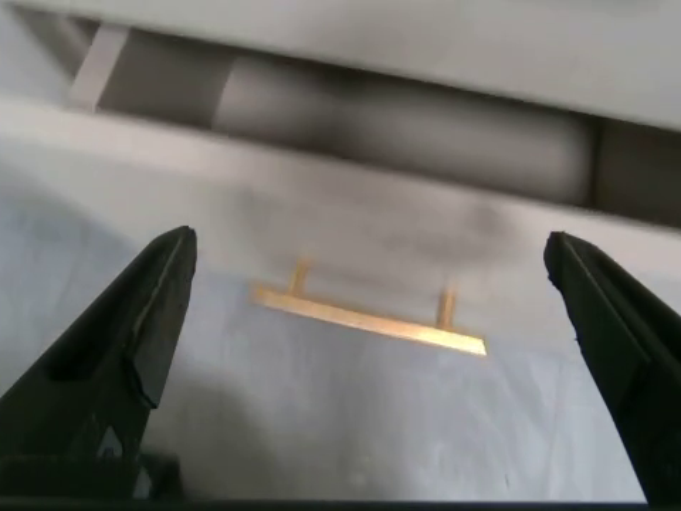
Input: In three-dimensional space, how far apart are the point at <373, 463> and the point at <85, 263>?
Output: Best guess: 53.3 cm.
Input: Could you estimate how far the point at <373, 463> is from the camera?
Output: Somewhere near 64.8 cm.
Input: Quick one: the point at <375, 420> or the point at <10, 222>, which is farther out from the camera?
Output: The point at <10, 222>, by depth.
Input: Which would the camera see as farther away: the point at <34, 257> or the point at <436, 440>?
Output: It would be the point at <34, 257>.
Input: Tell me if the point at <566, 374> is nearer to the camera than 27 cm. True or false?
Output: False.
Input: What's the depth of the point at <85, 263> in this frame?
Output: Roughly 72.9 cm from the viewpoint.
